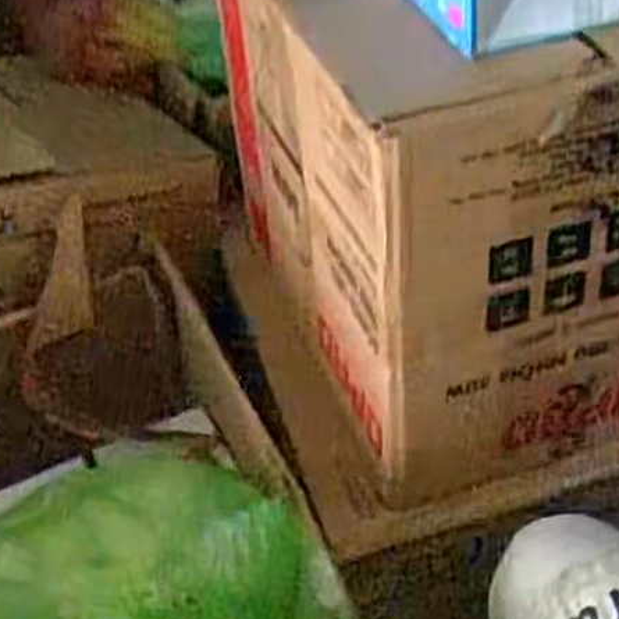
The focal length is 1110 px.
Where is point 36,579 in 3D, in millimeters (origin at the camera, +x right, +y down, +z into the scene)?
(-219, 217, 914)

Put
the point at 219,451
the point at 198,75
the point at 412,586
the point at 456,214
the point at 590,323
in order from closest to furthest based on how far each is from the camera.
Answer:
the point at 456,214 → the point at 590,323 → the point at 412,586 → the point at 219,451 → the point at 198,75

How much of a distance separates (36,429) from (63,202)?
0.727 feet

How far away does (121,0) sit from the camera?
4.087ft

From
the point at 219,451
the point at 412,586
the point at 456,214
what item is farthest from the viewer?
the point at 219,451

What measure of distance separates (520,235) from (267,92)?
0.927 feet

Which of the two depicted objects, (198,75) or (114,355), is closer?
(114,355)

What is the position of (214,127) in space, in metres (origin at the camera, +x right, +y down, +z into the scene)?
(-0.111, -0.215, 1.313)

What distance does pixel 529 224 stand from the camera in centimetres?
75.4

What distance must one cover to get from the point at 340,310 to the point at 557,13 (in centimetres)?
28.6

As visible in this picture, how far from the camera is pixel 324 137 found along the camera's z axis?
2.610ft

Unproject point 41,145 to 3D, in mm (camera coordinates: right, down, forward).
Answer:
(-266, -163, 1121)

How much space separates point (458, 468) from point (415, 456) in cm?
4.2

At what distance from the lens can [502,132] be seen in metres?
0.689

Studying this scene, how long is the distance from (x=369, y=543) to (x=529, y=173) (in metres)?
0.344

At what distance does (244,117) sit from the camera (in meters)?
1.063

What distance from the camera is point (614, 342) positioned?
862 millimetres

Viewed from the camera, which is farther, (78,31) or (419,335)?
(78,31)

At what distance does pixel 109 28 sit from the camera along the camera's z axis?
1270mm

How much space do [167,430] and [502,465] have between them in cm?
36.7

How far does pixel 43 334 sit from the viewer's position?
108.7cm

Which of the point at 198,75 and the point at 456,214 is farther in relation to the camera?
the point at 198,75

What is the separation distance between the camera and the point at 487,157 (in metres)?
0.700
